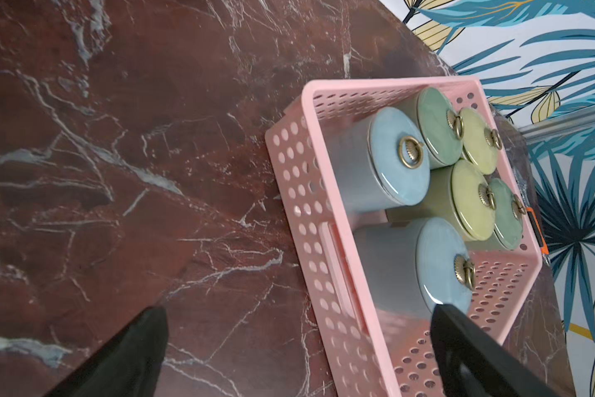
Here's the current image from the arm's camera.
Prompt: How far in front of the tool tip does the light blue tea canister at [378, 158] sit along the tool axis, ignoring sideways offset? [centimetres] Format: JSON
Response: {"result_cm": 13}

Prompt: What's the image-vertical offset of the pink basket at [383, 366] from the gripper's line in the wrist camera? [centimetres] Format: JSON Use signs: + is down.
Response: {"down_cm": 10}

Prompt: how far till the fingertips are even with the pink basket at [383, 366]
[centimetres] Format: JSON
Response: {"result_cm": 4}

Prompt: The pink basket at [383, 366], relative to the gripper: left side or right side? Format: JSON
Response: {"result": "right"}

Prompt: Test item: indicate whether the light blue tea canister at [378, 158] is located left or right of the gripper. Format: JSON
Response: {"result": "right"}

